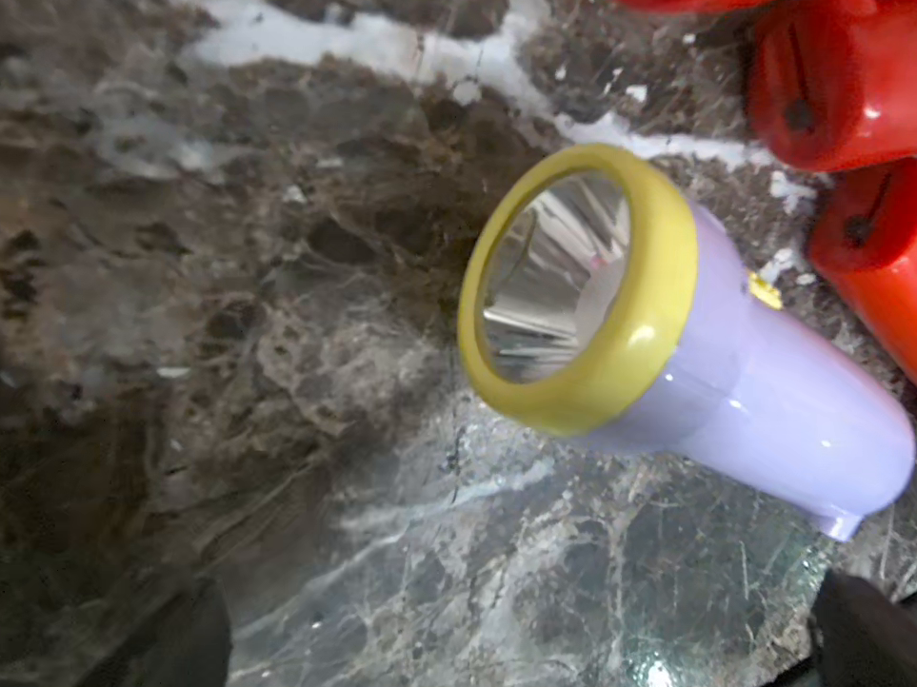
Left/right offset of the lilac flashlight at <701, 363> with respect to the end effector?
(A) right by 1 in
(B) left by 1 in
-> A
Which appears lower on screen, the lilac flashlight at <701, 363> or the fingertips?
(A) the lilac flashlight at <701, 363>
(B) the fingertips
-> B
